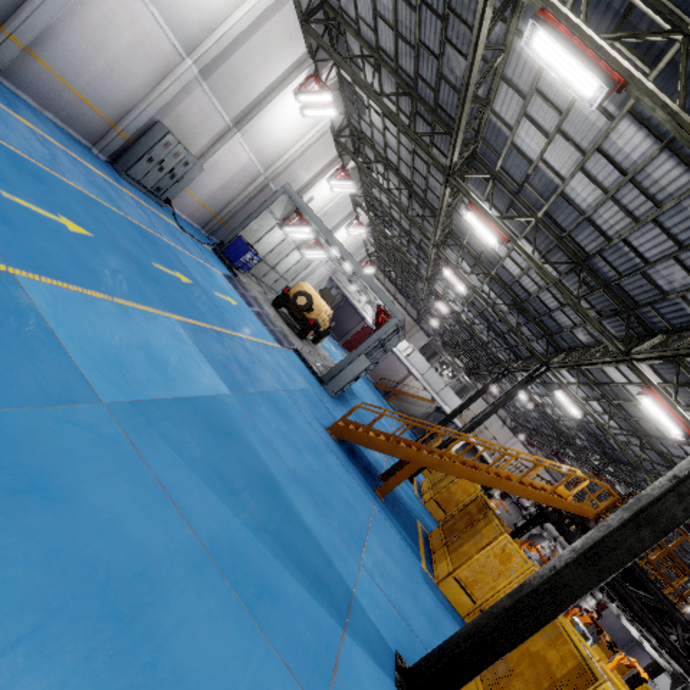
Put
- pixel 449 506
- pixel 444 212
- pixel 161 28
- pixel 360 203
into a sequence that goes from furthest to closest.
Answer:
1. pixel 360 203
2. pixel 449 506
3. pixel 444 212
4. pixel 161 28

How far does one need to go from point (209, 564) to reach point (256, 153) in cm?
1884

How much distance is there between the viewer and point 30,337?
15.7 ft

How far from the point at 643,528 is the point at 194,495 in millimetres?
5779

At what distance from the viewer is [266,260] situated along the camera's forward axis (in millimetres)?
24950

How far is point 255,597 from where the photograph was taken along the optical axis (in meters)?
4.98

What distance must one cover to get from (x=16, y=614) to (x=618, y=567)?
22.1 feet

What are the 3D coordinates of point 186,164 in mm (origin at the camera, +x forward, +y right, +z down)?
(16478, -5832, -6589)

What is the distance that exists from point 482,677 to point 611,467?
85.4 feet

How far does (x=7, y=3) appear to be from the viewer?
9639mm

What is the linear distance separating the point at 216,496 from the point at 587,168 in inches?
425

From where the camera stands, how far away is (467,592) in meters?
12.0

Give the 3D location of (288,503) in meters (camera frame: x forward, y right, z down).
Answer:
(7.56, -0.96, 2.62)

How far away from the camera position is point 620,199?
427 inches

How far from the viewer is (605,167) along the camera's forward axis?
34.4 feet

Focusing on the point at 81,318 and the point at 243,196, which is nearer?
the point at 81,318

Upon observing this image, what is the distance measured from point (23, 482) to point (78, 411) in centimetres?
124

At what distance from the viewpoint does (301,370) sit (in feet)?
58.6

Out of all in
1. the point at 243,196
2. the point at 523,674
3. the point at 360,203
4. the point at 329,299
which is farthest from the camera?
the point at 360,203

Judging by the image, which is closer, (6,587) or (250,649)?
(6,587)

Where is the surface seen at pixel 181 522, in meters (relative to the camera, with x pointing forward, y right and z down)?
(4.79, -1.74, 1.88)

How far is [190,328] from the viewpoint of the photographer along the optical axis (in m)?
9.73

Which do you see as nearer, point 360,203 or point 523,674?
point 523,674
